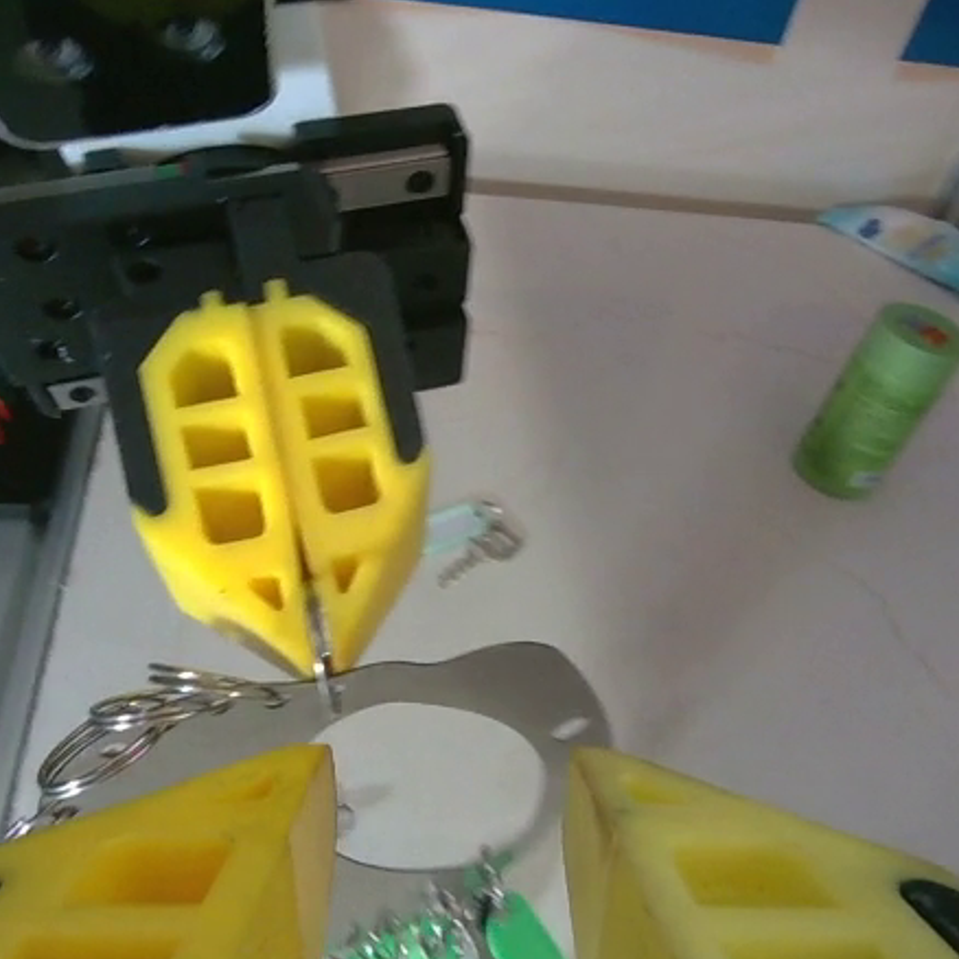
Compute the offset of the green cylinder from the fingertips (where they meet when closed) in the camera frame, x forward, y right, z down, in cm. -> [33.9, 23.7, -10.0]
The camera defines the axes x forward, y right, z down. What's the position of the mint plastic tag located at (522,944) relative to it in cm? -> [29.2, 2.7, 15.9]
